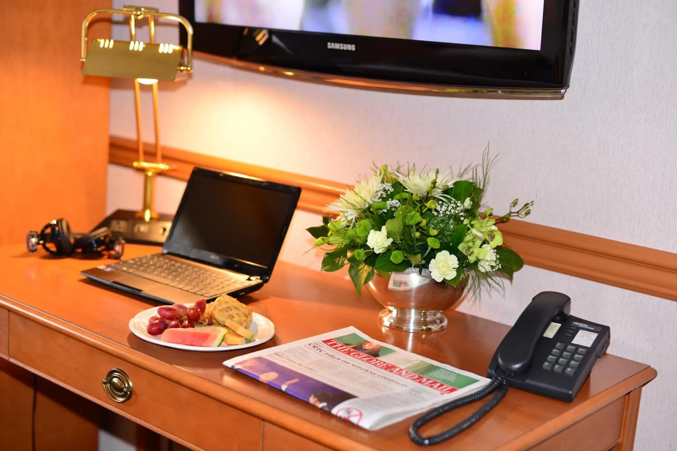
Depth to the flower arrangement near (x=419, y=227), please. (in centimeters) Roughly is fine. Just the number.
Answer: 148
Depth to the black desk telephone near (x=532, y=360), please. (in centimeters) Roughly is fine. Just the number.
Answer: 138
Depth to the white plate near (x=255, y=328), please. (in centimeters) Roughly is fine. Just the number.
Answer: 149
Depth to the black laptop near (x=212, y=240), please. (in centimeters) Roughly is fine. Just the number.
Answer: 174
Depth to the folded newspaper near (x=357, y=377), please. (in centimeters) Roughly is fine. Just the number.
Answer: 134
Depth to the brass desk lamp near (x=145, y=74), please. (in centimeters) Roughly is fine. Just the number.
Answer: 174
